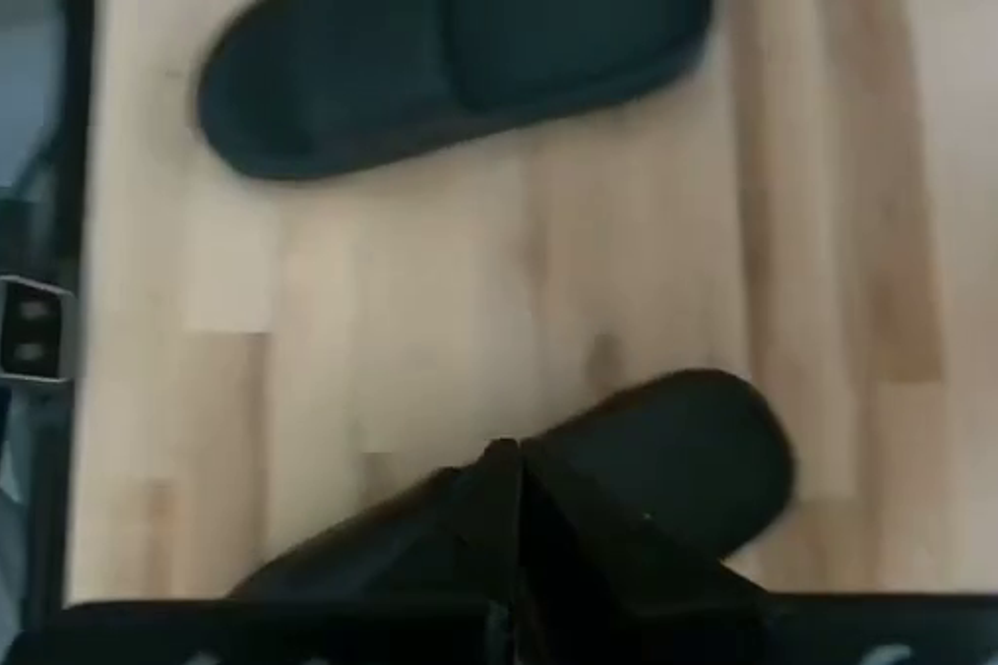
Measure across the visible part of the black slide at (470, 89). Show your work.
True size ≈ 20.8 cm
Edges: (199, 89), (652, 89)
Apparent size = 652 - 199 = 453 px
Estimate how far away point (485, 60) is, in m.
0.269
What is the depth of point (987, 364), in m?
0.283
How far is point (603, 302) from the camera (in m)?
0.294
